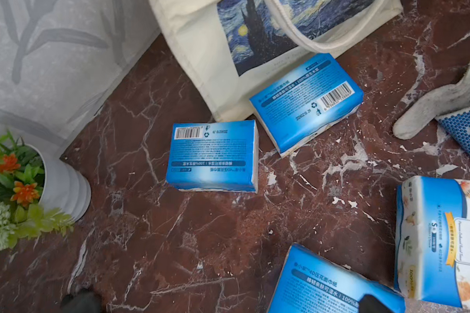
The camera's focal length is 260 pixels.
If the image were flipped horizontally, which would be further left, the pale-blue plastic-wrapped tissue pack @ (213, 159) or the paler blue tissue pack @ (316, 96)?
the paler blue tissue pack
Exchanging the pale-blue plastic-wrapped tissue pack @ (213, 159) with the paler blue tissue pack @ (316, 96), does the paler blue tissue pack @ (316, 96) travel toward the image's right or left side?
left
Discarding the one that sits higher in the picture, which of the pale-blue plastic-wrapped tissue pack @ (213, 159) or the paler blue tissue pack @ (316, 96) is kept?
the pale-blue plastic-wrapped tissue pack
